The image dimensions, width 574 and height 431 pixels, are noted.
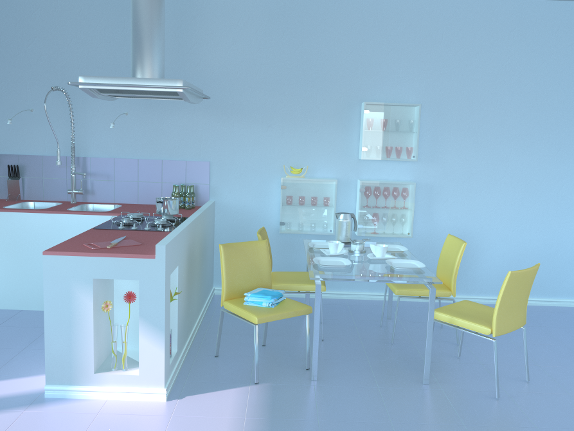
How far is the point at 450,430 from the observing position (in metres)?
2.70

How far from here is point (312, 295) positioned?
484cm

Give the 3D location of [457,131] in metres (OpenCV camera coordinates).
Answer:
(1.40, -0.69, 4.67)

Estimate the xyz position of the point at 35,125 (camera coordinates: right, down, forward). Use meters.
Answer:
(-2.05, -0.73, 4.66)

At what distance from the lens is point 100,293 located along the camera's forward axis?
2941 mm

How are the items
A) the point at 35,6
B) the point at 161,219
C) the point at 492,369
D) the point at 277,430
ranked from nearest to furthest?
1. the point at 277,430
2. the point at 492,369
3. the point at 161,219
4. the point at 35,6

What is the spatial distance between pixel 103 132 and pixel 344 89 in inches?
78.6

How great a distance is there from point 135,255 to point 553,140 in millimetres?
3581

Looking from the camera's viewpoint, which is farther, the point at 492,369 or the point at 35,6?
the point at 35,6

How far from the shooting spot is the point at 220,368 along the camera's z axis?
3.32 metres

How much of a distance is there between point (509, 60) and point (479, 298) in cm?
198

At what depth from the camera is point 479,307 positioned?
3.41m

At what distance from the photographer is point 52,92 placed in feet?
15.2

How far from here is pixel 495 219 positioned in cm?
477

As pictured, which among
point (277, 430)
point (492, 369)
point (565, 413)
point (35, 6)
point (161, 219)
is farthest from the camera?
point (35, 6)

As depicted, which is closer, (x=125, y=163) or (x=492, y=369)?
(x=492, y=369)

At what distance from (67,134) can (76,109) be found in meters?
0.22

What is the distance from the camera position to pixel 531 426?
2.77 metres

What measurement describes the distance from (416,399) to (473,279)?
2.08 metres

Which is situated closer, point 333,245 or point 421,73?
point 333,245

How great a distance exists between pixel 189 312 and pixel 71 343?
88cm

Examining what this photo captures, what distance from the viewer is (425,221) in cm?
477

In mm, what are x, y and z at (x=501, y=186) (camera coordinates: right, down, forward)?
(1784, -238, 4731)
